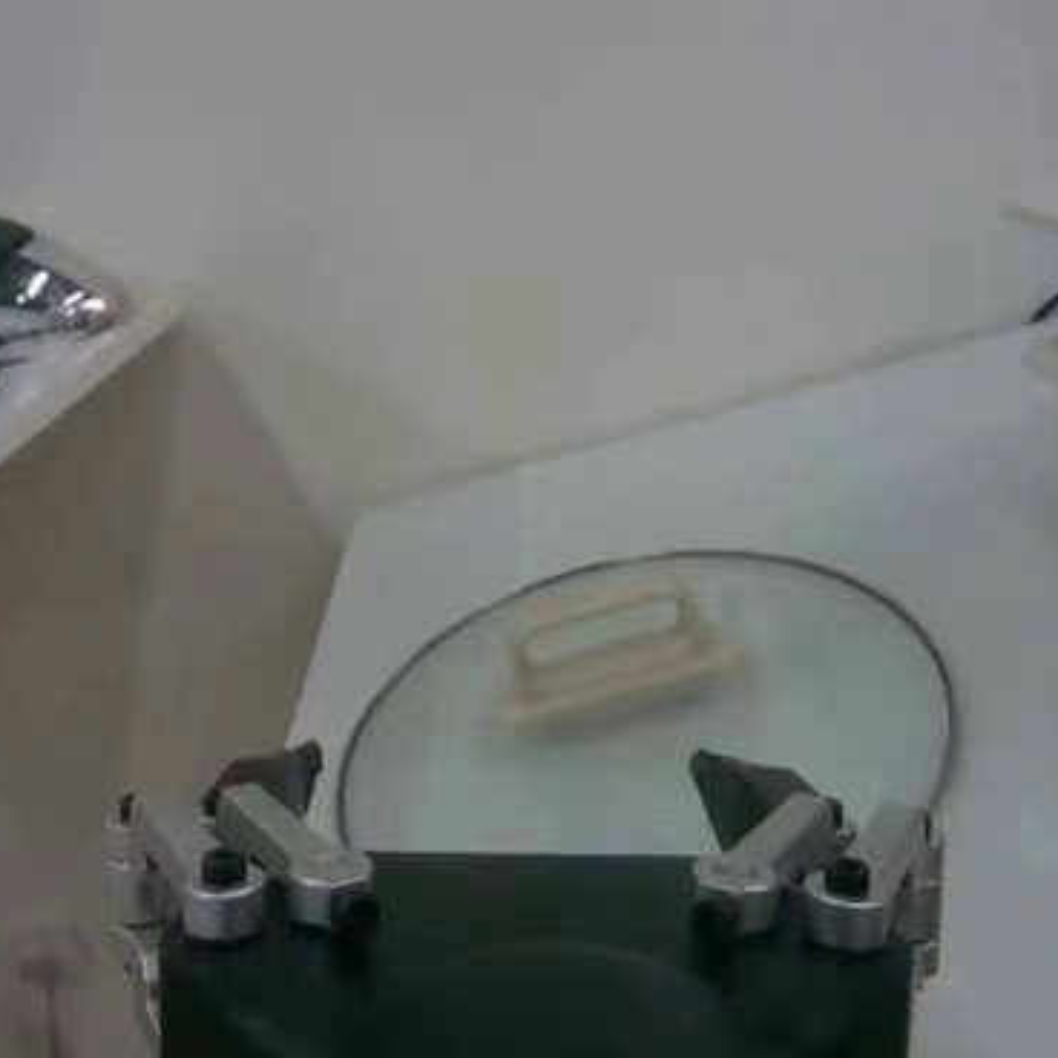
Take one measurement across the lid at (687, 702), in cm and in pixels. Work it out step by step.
Real size ≈ 28.2 cm
Edges: (372, 702), (950, 702)
Size in pixels = 950 - 372 = 578 px
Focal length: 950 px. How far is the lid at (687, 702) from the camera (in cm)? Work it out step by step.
Distance from the camera = focal length × real size / size in pixels = 950 × 28.2 / 578 = 46.3 cm
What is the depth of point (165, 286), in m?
0.705
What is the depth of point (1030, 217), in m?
0.316
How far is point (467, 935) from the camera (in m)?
0.141
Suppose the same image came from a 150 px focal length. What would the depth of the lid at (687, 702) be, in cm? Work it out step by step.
Distance from the camera = focal length × real size / size in pixels = 150 × 28.2 / 578 = 7.3 cm
